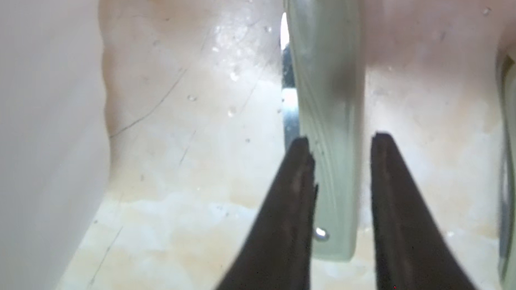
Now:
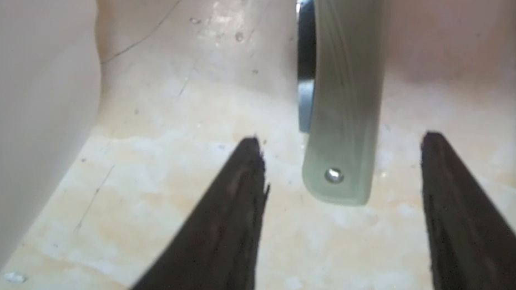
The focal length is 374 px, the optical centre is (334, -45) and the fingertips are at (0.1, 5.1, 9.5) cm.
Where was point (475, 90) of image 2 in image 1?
[447, 152]
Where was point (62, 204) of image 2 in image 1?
[77, 262]
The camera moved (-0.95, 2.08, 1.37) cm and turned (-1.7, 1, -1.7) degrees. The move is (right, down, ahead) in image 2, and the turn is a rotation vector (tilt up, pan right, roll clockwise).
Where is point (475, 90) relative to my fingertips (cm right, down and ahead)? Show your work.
Same point in image 1: (447, 152)
Lens distortion: small, but non-square pixels can throw off triangulation
Depth ≈ 11.9 cm
Right of the camera ≈ 4.5 cm
Down from the camera ≈ 4.0 cm
Offset = (right, down, depth) - fingertips = (4.5, 4.0, 11.9) - (0.1, 5.1, 9.5) = (4.4, -1.1, 2.4) cm
Between the fingers? no
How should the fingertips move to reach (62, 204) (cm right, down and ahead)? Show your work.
Same point in image 1: (77, 262)
Lens distortion: small, but non-square pixels can throw off triangulation
Depth ≈ 12.7 cm
Right of the camera ≈ -9.3 cm
Down from the camera ≈ 7.9 cm
Offset = (right, down, depth) - fingertips = (-9.3, 7.9, 12.7) - (0.1, 5.1, 9.5) = (-9.4, 2.8, 3.2) cm
Between the fingers? no
